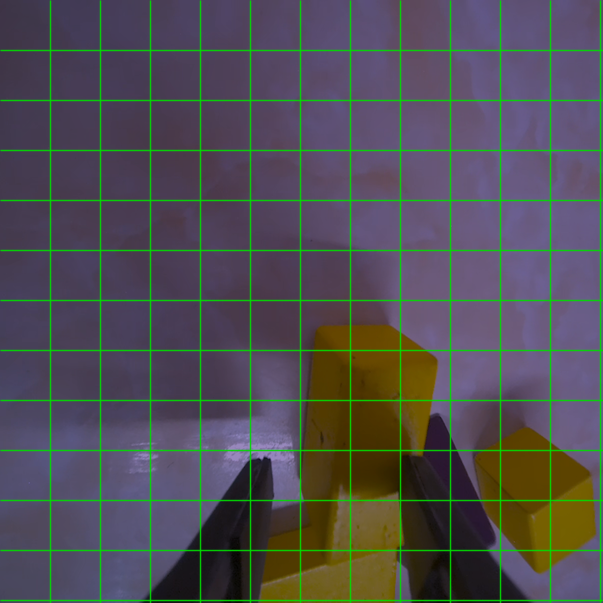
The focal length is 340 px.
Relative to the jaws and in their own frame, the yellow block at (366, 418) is 0.4 inches to the right, 0.7 inches up and 0.1 inches forward.
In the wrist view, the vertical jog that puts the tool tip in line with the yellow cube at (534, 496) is 1.2 inches down.
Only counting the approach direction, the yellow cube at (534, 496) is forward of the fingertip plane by 0.6 inches.
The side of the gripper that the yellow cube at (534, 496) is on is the right.
